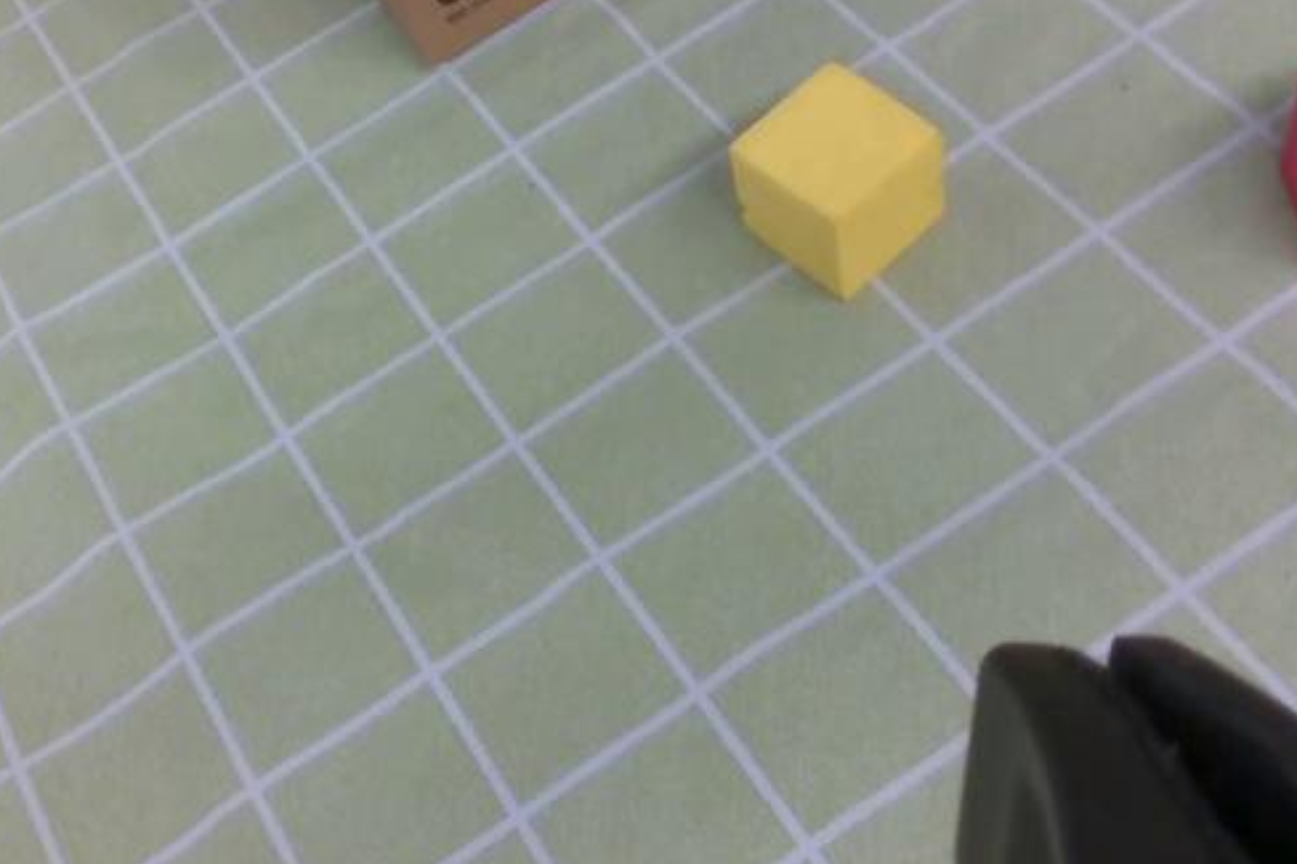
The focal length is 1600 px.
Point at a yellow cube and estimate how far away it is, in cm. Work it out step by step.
Position in the image: (838, 176)
Opposite edges: (767, 243), (913, 111)
Size in the image = sqrt((913 - 767)**2 + (243 - 111)**2) = 197 px
True size ~ 4.9 cm
Distance = focal length * true size / size in the image = 1600 * 4.9 / 197 = 39.8 cm
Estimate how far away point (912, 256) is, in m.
0.41
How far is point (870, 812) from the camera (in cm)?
33.8
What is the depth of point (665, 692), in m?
0.36
